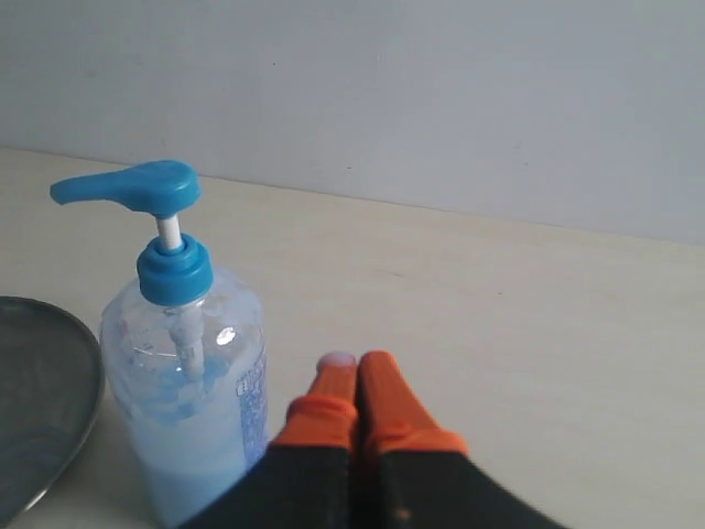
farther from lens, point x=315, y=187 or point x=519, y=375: point x=315, y=187
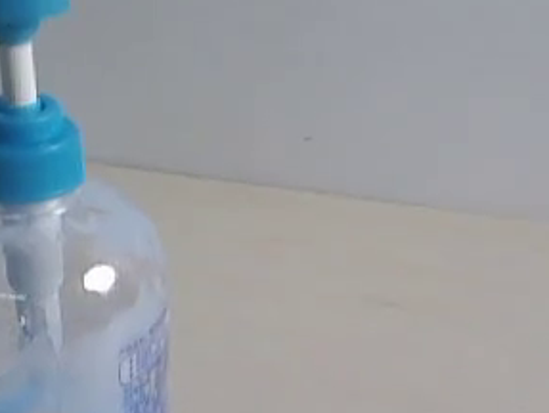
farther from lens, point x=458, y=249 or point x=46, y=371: point x=458, y=249
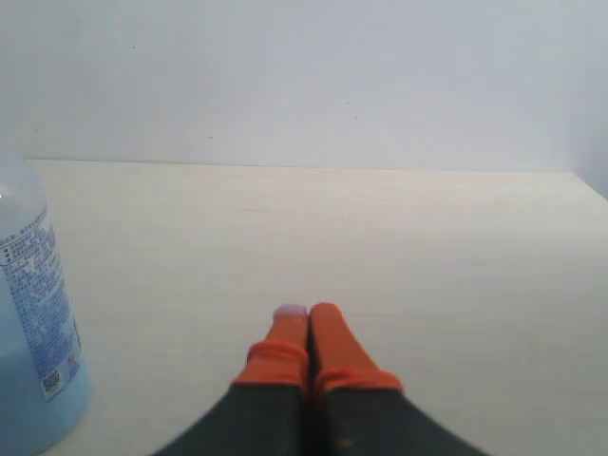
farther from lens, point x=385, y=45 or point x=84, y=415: point x=385, y=45
